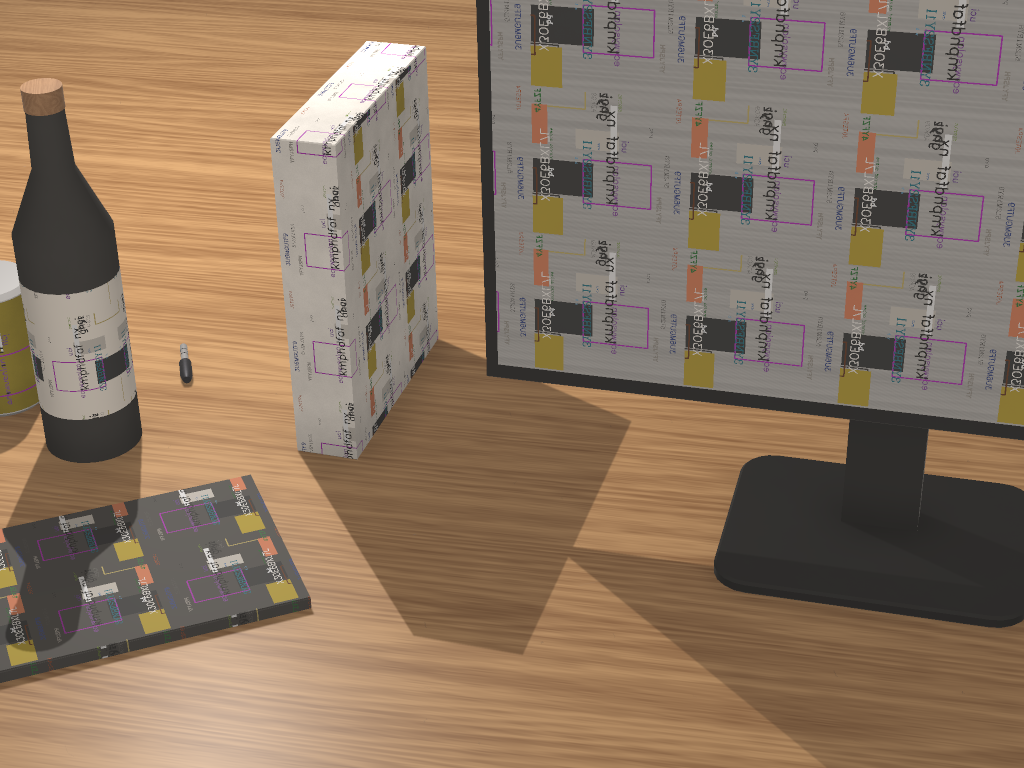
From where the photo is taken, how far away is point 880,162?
1269 millimetres

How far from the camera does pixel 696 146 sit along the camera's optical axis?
4.254 ft

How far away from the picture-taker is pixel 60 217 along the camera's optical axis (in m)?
1.434

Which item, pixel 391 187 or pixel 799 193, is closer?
pixel 799 193

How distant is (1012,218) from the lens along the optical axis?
126.5 centimetres

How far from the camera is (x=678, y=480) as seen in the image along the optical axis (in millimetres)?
1497

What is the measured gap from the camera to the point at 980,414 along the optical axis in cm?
134.3

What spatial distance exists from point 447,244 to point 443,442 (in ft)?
1.140

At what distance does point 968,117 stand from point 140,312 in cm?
80.8

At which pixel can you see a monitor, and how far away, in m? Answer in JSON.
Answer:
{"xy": [780, 260], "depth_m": 1.323}

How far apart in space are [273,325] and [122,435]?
22.6cm

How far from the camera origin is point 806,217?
1302 mm

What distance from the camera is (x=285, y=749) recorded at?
1.242m

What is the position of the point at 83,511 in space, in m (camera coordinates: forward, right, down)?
(1.459, -0.320, 0.095)

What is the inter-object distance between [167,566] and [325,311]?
0.225 metres

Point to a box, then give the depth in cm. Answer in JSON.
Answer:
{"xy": [357, 245], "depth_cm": 146.3}

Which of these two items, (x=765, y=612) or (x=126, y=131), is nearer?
(x=765, y=612)

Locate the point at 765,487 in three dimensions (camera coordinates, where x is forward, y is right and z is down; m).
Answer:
(1.468, 0.191, 0.078)
